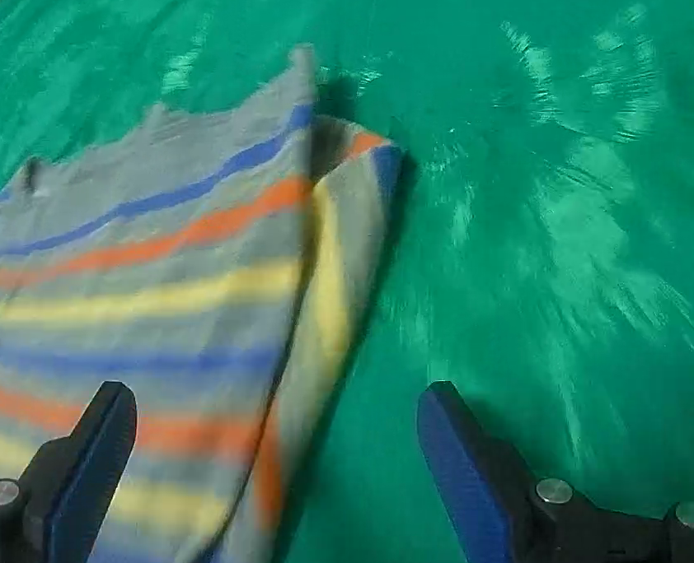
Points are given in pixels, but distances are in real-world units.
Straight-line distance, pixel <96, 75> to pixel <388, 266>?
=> 30.6 centimetres.
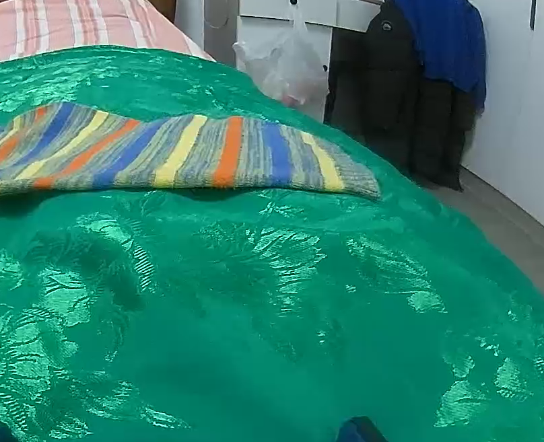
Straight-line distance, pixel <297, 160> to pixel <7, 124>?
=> 25.3 centimetres.
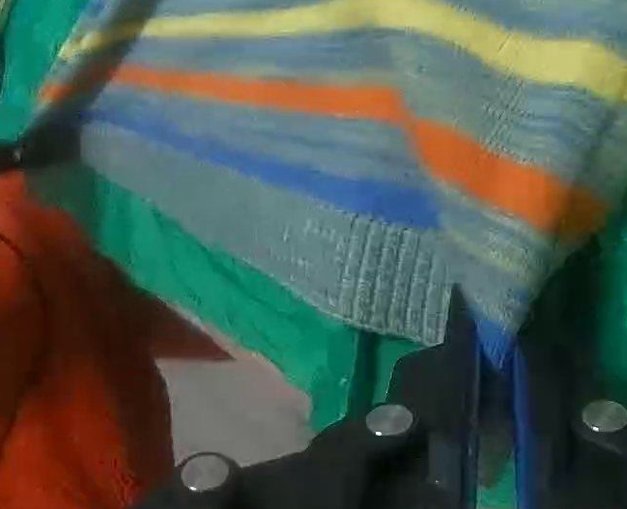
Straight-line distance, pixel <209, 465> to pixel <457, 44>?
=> 11.3 centimetres.
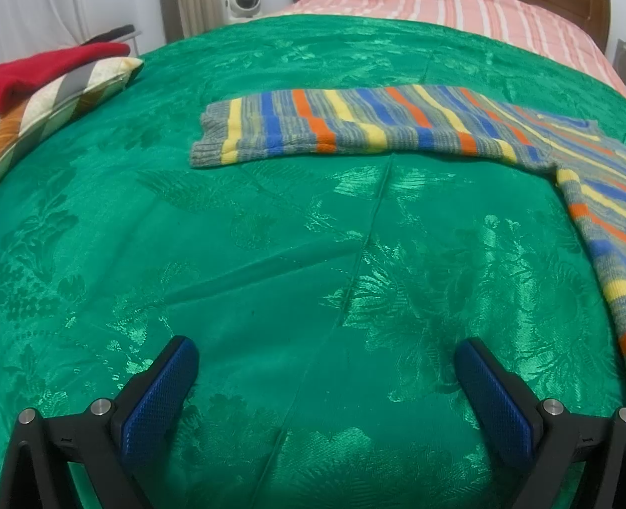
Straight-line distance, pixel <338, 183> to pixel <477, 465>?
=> 13.0 centimetres.
